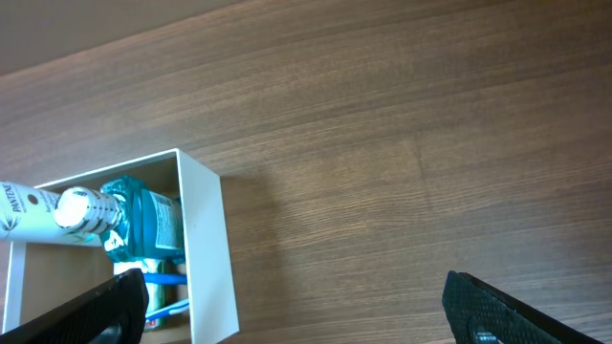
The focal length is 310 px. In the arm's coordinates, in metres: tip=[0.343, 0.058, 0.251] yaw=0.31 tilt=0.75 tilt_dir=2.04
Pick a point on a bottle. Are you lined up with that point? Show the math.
Bottle: pixel (124, 213)
Going straight down, the gripper lands at: (337, 274)
Offset right in the picture ≈ -0.168 m
Offset up in the picture ≈ 0.046 m
Picture right, in the arm's axes = (cos(yaw), sin(yaw)) = (cos(0.31), sin(0.31)) = (0.952, 0.305)
Picture up, in the arm's axes = (-sin(yaw), cos(yaw)) = (-0.305, 0.952)
Move = offset right × picture right + offset up × picture up = -0.168 × (0.952, 0.305) + 0.046 × (-0.305, 0.952) = (-0.174, -0.007) m
Goal = tip + move = (0.343, 0.058) + (-0.174, -0.007) = (0.169, 0.051) m
Distance to move = √((-0.174)² + (-0.007)²) = 0.174 m
Lined up (within 0.02 m)? 0.174 ≥ 0.02, so no
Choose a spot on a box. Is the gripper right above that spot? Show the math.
Box: pixel (55, 271)
Going straight down, the gripper lands at: (337, 274)
Offset right in the picture ≈ -0.308 m
Offset up in the picture ≈ -0.002 m
Picture right, in the arm's axes = (cos(yaw), sin(yaw)) = (cos(0.31), sin(0.31)) = (0.952, 0.305)
Picture up, in the arm's axes = (-sin(yaw), cos(yaw)) = (-0.305, 0.952)
Move = offset right × picture right + offset up × picture up = -0.308 × (0.952, 0.305) + (-0.002) × (-0.305, 0.952) = (-0.293, -0.096) m
Goal = tip + move = (0.343, 0.058) + (-0.293, -0.096) = (0.050, -0.038) m
Distance to move = √((-0.293)² + (-0.096)²) = 0.308 m
Lined up (within 0.02 m)? 0.308 ≥ 0.02, so no
